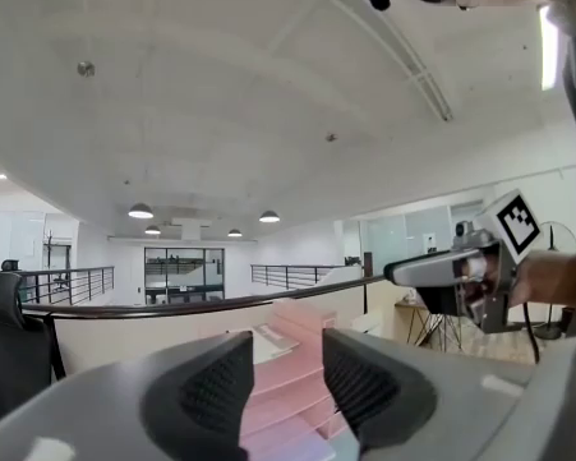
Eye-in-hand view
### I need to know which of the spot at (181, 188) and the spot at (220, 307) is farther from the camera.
spot at (181, 188)

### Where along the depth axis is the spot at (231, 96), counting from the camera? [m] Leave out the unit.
2.47

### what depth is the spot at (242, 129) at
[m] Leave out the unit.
3.21

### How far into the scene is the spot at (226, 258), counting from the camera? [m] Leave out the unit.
6.35

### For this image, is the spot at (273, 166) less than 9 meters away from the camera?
Yes

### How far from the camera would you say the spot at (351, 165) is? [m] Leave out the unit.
4.19

